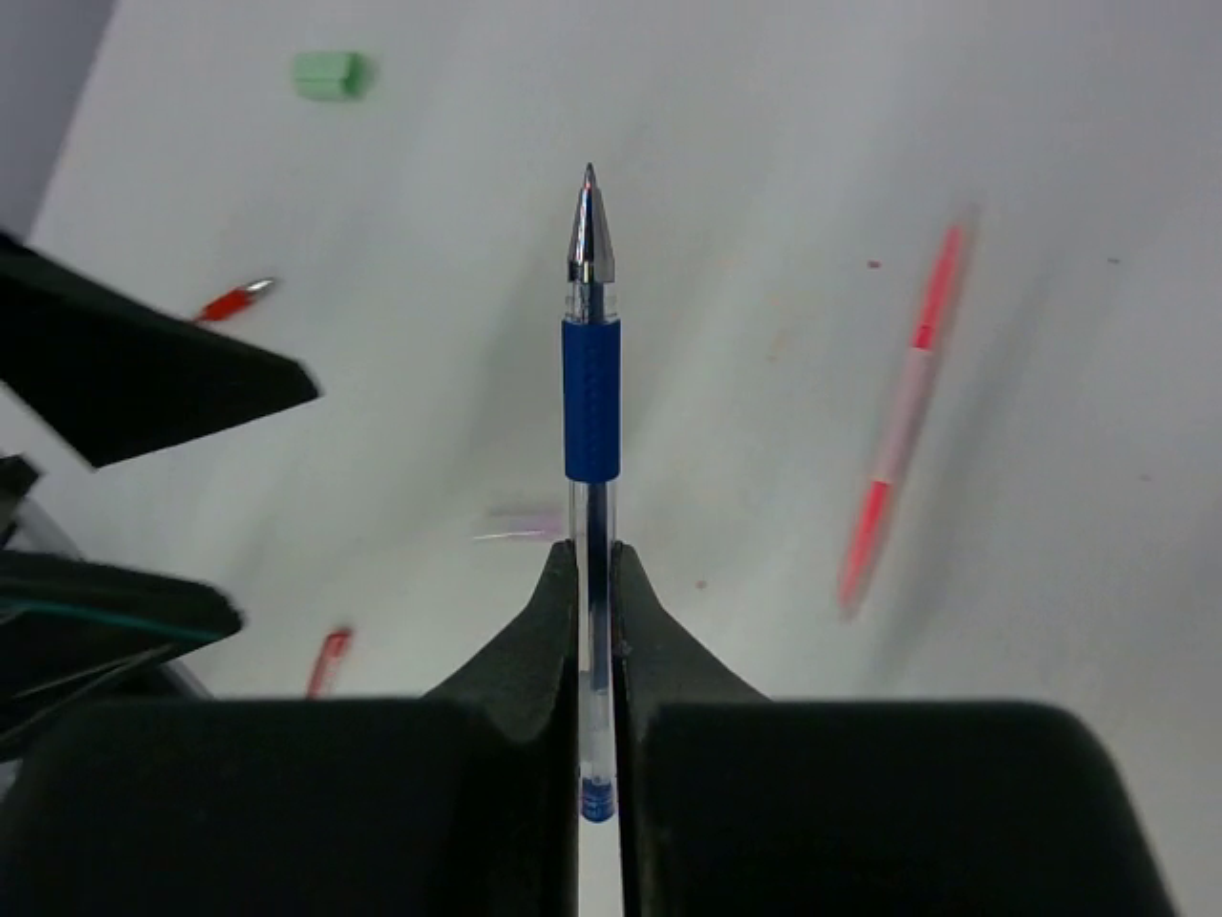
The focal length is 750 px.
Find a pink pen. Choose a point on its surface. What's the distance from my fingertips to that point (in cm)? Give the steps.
Where the fingertips would meet: pixel (597, 564), depth ~ 14.9 cm
Pink pen: pixel (898, 444), depth ~ 26.5 cm
Forward = object depth - fingertip depth = 26.5 - 14.9 = 11.6 cm
Right of the fingertips ~ 10.6 cm
Down from the fingertips ~ -2.7 cm
Total distance = sqrt(forward**2 + right**2 + down**2) = sqrt(11.6**2 + 10.6**2 + (-2.7)**2) = 15.9 cm
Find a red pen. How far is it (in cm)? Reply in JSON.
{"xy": [249, 295], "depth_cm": 41.6}
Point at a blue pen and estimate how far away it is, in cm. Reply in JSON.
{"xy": [592, 325], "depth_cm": 12.7}
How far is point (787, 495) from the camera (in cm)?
28.2
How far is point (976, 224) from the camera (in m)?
0.26
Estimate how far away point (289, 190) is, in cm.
41.2
